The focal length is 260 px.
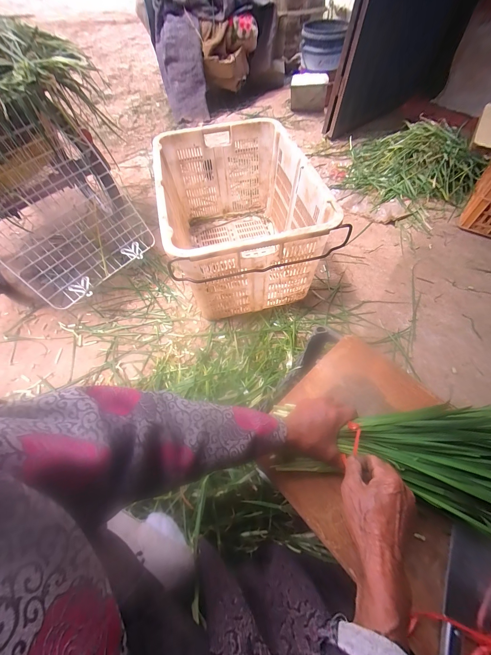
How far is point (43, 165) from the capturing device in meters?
0.82

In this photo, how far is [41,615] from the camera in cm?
14.7

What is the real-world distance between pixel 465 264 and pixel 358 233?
46.2 cm

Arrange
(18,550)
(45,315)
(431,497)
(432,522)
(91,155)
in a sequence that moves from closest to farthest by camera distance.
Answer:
1. (18,550)
2. (431,497)
3. (432,522)
4. (91,155)
5. (45,315)

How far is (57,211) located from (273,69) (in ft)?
7.51

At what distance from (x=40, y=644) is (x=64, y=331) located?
1035 mm

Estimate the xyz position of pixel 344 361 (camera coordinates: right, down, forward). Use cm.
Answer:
(21.8, 7.4, 56.9)

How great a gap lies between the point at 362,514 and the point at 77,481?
30.1cm

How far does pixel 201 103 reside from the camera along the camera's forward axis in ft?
6.02

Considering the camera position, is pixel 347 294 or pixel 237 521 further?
pixel 347 294

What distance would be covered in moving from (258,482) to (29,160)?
109.8cm

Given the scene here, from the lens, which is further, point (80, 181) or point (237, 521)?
point (80, 181)

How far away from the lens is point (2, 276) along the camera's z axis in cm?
116.1

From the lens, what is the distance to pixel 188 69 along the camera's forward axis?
6.000 feet

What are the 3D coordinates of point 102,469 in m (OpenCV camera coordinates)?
(-0.146, 0.146, 0.265)

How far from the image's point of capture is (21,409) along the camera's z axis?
0.26 metres

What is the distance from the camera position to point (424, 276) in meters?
1.09

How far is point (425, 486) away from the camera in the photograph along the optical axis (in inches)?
14.97

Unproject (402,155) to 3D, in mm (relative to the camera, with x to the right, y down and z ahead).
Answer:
(845, -929, 1397)

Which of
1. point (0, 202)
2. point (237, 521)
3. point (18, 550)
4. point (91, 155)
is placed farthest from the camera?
point (91, 155)

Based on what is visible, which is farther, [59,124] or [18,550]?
[59,124]

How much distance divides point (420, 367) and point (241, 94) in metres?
2.51

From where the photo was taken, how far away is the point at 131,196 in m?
1.45
